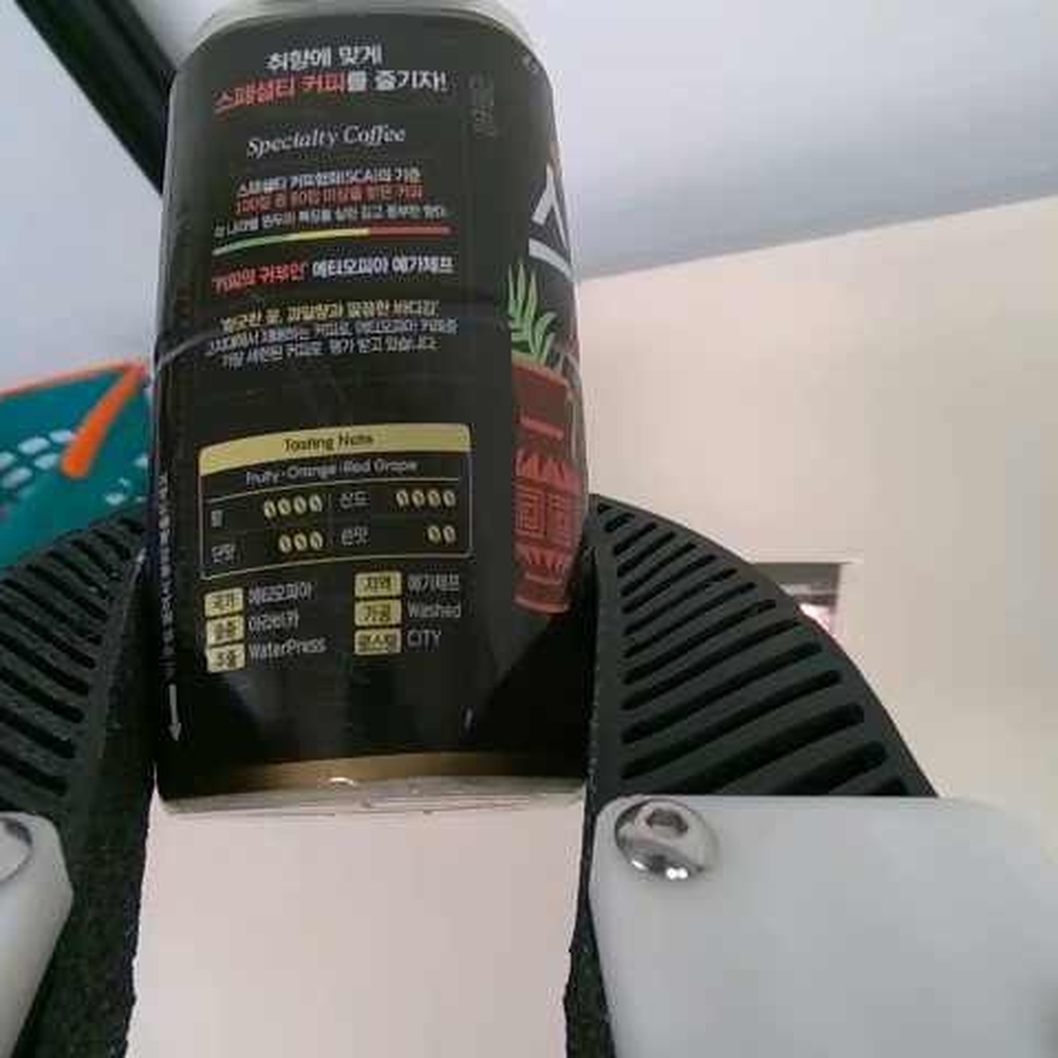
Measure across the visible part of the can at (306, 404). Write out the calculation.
Actual span ≈ 5.3 cm
Opposite edges: (155, 404), (580, 404)
Apparent span = 580 − 155 = 425 px
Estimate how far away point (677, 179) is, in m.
0.487
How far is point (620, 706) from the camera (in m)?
0.084
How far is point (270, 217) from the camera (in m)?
0.103
